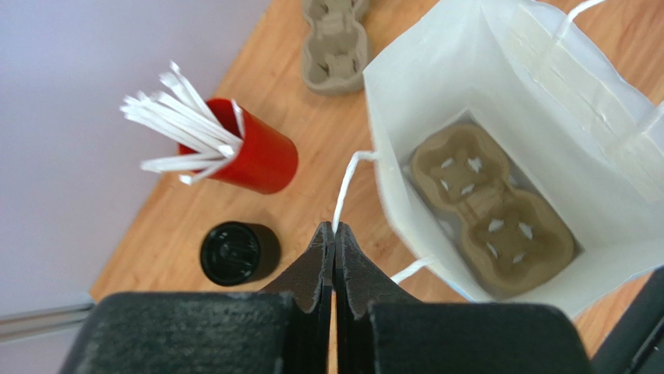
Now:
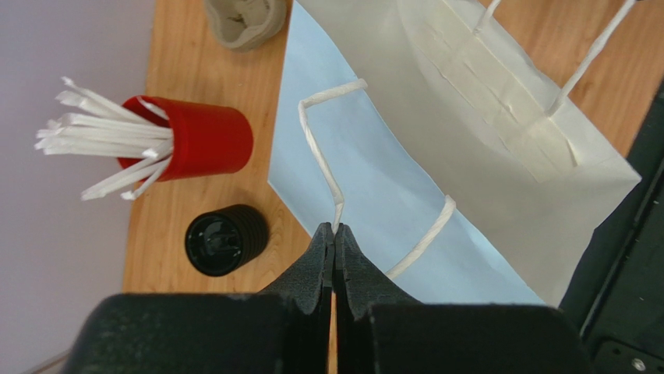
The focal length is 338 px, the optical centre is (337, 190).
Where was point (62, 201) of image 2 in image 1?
[98, 165]
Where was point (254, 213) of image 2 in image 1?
[273, 237]
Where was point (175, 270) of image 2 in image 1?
[168, 268]
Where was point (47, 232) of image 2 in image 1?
[70, 188]
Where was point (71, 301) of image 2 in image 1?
[53, 264]
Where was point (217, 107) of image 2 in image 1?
[277, 132]
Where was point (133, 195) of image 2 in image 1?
[191, 180]
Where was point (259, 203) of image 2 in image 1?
[280, 231]
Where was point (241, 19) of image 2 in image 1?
[326, 69]
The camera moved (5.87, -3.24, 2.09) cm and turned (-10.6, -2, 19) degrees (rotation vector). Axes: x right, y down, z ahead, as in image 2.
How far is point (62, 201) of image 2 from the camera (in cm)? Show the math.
Same point in image 1: (98, 165)
Lens distortion: small
Corrected for the turn = (98, 165) rotated by (10.6, 2, -19) degrees = (108, 181)
Shift in x = 108 - 62 = 46 px
Pixels from centre = 108 - 337 = -229 px
Depth = (focal length · move right - pixels from centre · move ahead) / shift = (338 · 5.87 - (-229) · 2.09) / 46 = (1984.06 - (-478.61)) / 46 = 2462.67 / 46 = 53.5 cm
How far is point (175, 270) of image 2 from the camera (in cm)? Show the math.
Same point in image 1: (168, 268)
Lens distortion: small
Corrected for the turn = (168, 268) rotated by (10.6, 2, -19) degrees = (211, 250)
Shift in x = 211 - 175 = 36 px
Pixels from centre = 211 - 337 = -126 px
Depth = (focal length · move right - pixels from centre · move ahead) / shift = (338 · 5.87 - (-126) · 2.09) / 36 = (1984.06 - (-263.34)) / 36 = 2247.4 / 36 = 62.4 cm
